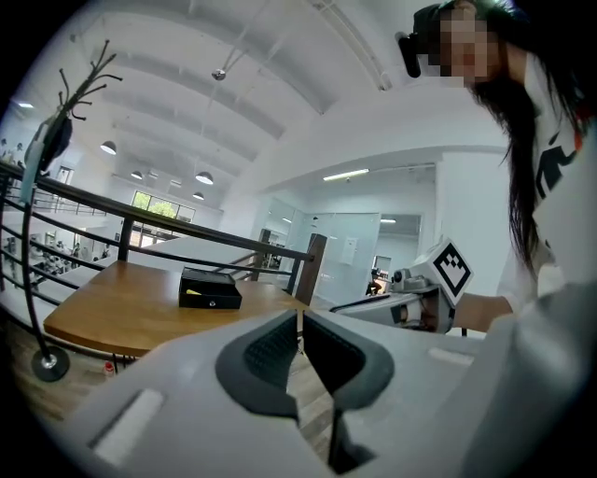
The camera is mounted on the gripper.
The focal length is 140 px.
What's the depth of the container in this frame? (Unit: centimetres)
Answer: From where the picture was taken, the container is about 55cm away.
